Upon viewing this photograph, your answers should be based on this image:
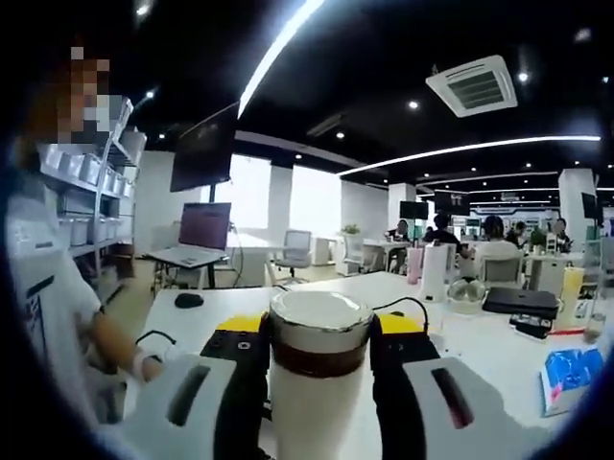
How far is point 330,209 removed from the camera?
18.065 ft

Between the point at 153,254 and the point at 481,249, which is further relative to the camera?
the point at 481,249

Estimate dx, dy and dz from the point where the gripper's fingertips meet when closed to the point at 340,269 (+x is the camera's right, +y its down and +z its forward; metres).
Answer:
(0.430, 0.834, 3.732)

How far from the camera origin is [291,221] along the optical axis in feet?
16.176

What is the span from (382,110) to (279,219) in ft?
10.747

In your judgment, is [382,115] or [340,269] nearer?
[382,115]

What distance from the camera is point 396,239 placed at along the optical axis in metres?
4.038

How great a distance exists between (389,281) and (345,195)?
15.793 ft

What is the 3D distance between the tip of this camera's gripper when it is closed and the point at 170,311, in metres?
0.550

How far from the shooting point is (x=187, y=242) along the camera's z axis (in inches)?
34.06

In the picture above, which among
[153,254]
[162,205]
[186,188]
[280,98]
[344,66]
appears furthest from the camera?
[162,205]

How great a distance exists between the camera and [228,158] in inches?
27.47

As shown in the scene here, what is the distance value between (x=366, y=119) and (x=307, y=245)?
2387 millimetres

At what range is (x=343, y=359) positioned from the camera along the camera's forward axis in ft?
0.273

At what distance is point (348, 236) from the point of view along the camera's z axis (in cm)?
349.9

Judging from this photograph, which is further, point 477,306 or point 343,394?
point 477,306

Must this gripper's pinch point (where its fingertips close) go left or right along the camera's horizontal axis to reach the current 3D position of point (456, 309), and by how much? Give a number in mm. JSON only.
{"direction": "right", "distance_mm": 453}

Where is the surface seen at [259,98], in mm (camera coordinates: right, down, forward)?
(-914, -1990, 2671)

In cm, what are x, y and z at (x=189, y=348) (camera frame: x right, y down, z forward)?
(-25.9, 25.3, 29.2)

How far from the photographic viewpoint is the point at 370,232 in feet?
19.211

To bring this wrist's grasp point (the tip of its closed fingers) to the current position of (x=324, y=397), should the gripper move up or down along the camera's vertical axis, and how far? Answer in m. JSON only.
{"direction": "down", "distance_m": 0.037}

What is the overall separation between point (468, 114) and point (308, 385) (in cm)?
307.1

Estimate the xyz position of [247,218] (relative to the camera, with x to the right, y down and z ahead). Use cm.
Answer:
(-155.0, -13.3, 436.3)

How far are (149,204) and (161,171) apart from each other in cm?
75.2

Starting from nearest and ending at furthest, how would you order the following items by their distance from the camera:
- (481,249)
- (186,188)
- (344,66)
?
(186,188) → (481,249) → (344,66)

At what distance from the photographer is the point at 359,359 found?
0.089 m

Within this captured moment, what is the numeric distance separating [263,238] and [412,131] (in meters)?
3.849
